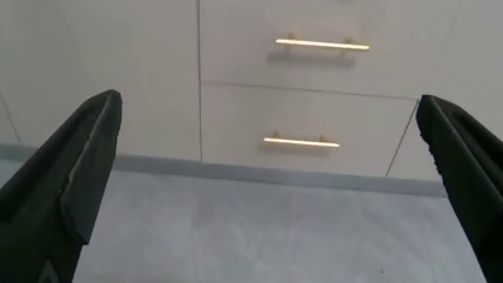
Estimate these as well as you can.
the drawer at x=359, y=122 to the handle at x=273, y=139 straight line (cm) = 15
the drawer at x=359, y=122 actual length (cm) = 36
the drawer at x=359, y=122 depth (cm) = 68
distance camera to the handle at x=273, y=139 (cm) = 71
